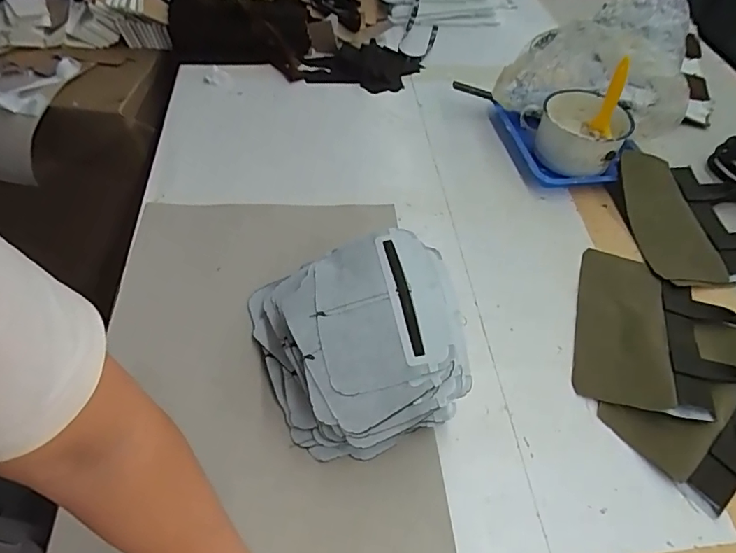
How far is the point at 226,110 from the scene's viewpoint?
938mm

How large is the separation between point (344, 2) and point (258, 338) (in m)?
0.854

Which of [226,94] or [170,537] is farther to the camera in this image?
[226,94]

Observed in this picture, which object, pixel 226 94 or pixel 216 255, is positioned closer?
pixel 216 255

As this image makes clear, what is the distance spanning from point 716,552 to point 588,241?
1.339 ft

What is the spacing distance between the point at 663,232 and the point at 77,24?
1142mm

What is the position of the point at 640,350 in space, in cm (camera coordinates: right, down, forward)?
(33.3, 9.0, 57.4)

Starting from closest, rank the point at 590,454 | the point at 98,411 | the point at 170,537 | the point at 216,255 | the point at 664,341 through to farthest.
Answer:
1. the point at 98,411
2. the point at 170,537
3. the point at 590,454
4. the point at 664,341
5. the point at 216,255

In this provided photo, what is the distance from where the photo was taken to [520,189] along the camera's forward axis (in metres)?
0.784

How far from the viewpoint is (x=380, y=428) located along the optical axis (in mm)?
474

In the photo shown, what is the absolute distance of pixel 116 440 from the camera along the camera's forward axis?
0.312 meters

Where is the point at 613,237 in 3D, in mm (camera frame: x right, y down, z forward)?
(369, -58, 708)

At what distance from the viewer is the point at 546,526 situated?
1.551 ft

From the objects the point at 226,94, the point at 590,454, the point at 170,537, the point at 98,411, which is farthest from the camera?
the point at 226,94

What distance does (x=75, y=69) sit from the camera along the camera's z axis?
3.033ft

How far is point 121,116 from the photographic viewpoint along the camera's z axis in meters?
0.875

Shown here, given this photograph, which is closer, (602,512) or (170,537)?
(170,537)

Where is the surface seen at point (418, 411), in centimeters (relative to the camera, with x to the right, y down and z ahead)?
(4.9, 13.1, 46.7)

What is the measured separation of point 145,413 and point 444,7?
0.996 metres

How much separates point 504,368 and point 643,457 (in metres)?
0.174

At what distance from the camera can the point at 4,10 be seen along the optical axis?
3.115ft

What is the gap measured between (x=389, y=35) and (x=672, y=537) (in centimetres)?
98.0

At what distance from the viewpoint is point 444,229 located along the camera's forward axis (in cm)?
74.8
